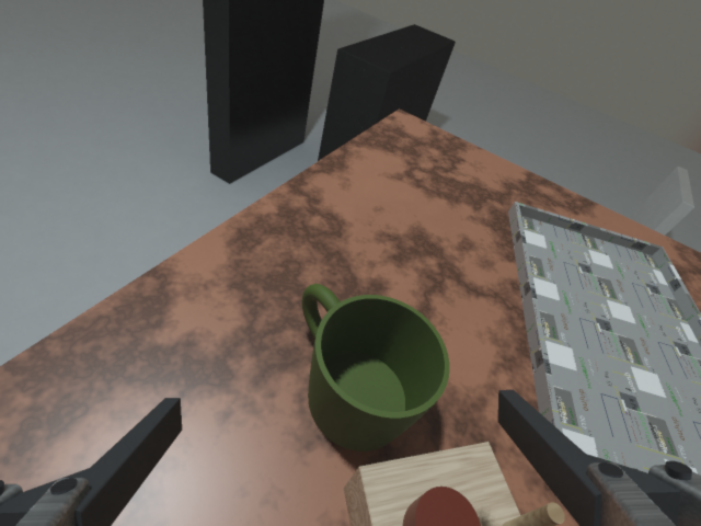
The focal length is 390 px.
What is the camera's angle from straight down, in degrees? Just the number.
45
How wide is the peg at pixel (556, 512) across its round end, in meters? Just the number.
0.007
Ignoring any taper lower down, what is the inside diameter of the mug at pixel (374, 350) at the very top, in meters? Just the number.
0.067
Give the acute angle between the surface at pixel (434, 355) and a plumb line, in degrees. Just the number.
2
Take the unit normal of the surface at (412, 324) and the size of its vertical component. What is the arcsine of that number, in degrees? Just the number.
2
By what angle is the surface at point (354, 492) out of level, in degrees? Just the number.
90
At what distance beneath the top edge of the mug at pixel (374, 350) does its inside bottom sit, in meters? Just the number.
0.054
